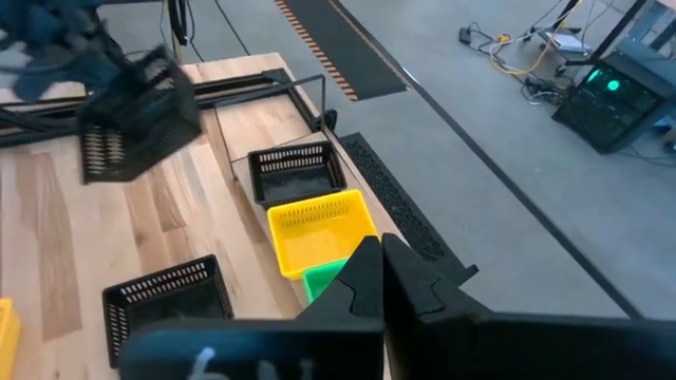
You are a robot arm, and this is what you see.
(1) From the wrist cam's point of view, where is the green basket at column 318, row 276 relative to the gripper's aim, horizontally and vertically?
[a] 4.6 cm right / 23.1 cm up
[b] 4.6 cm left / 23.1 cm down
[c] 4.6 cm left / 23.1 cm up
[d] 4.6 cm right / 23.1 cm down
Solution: [b] 4.6 cm left / 23.1 cm down
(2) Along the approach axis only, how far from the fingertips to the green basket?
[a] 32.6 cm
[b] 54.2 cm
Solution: [a] 32.6 cm
